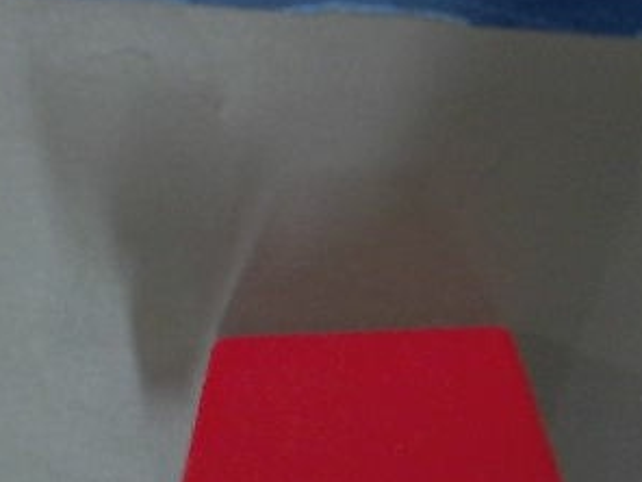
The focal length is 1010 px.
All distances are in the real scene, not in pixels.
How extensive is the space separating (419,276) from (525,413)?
0.03 m

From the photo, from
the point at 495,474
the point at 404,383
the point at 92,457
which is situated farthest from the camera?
the point at 92,457

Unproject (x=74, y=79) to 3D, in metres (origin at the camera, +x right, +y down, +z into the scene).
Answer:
(-0.038, -0.025, 0.152)

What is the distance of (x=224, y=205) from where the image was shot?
0.16 meters

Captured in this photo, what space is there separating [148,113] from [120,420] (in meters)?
0.06

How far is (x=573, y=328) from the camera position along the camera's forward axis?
16.8 centimetres

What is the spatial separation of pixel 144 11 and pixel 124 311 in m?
0.05

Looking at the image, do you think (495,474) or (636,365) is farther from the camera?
(636,365)

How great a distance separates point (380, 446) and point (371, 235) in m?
0.04

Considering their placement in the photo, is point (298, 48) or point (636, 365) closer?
point (298, 48)

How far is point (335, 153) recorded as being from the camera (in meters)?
0.16

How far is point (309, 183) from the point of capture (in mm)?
159

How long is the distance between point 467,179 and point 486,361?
2.8 centimetres

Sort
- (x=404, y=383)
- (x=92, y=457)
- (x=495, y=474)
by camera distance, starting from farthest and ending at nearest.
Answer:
(x=92, y=457) → (x=404, y=383) → (x=495, y=474)

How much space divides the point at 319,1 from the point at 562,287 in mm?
61

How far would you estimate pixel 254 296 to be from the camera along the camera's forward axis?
0.17 meters

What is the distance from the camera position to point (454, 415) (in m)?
0.14

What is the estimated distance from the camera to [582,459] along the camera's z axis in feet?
0.59

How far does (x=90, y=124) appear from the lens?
155 mm

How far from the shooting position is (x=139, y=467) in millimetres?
181

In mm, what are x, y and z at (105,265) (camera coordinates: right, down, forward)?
(-36, 4, 165)

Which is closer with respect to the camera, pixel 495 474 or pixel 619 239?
pixel 495 474

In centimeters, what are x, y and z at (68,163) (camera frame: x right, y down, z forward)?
(-4.0, -1.2, 15.8)
